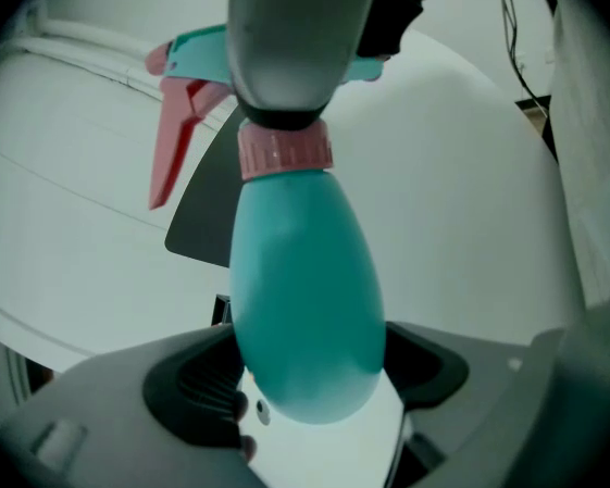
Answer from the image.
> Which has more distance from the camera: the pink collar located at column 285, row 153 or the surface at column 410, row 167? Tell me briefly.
I think the surface at column 410, row 167.
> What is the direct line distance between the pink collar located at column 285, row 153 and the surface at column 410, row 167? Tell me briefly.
Roughly 0.295 m.
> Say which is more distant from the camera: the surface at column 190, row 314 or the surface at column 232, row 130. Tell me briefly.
I'd go with the surface at column 190, row 314.
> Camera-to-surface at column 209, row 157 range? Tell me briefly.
It's about 0.343 m away.
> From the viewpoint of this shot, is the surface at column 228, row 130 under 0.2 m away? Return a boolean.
false
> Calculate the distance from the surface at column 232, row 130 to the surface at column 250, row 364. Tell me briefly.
About 0.519 m apart.
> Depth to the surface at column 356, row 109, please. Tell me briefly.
About 0.460 m from the camera.
